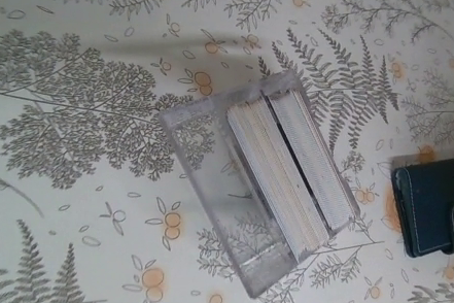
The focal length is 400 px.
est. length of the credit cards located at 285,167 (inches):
3.4
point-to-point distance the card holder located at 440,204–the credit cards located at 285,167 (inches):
7.4
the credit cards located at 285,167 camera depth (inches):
8.4
